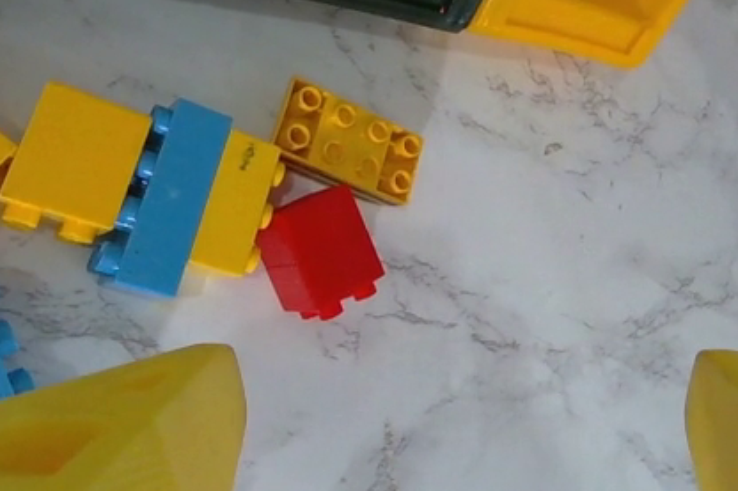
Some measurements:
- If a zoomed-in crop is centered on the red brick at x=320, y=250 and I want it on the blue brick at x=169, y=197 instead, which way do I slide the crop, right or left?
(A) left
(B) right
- A
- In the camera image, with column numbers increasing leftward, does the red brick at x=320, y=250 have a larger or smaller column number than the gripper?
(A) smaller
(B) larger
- B
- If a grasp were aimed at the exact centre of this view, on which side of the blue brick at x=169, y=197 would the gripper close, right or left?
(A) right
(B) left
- A
